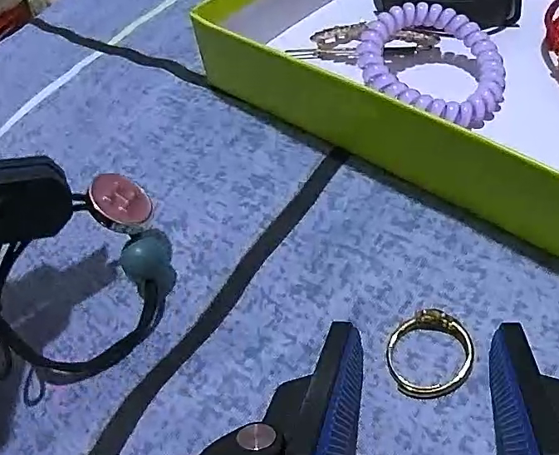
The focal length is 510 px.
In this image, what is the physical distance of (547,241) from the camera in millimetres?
124

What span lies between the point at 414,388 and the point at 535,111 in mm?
110

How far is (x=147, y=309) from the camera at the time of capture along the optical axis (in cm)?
14.5

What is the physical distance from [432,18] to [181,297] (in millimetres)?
131

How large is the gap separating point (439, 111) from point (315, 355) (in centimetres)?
8.7

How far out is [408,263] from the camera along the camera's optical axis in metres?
0.138

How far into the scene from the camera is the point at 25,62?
0.857ft

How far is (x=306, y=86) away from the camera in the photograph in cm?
15.6

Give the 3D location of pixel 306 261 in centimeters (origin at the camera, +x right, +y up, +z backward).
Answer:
(0.8, -1.0, -14.6)

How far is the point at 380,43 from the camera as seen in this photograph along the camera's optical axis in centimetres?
16.9

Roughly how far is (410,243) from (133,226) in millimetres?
80

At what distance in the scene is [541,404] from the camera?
7.9 centimetres

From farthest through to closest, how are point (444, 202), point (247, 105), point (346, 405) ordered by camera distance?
1. point (247, 105)
2. point (444, 202)
3. point (346, 405)

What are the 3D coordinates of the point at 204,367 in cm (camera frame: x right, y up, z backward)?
(-2.1, -3.6, -13.2)

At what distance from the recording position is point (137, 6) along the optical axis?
0.275 m

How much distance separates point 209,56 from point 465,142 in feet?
0.365

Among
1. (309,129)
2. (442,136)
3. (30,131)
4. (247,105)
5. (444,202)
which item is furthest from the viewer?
(30,131)

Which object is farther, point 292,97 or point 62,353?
point 292,97

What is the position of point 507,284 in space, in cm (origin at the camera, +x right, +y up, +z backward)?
(6.0, -1.6, -12.7)

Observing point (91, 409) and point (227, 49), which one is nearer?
point (91, 409)

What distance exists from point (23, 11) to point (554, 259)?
41.04 inches

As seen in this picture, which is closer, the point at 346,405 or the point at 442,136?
the point at 346,405

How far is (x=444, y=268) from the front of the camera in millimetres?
134
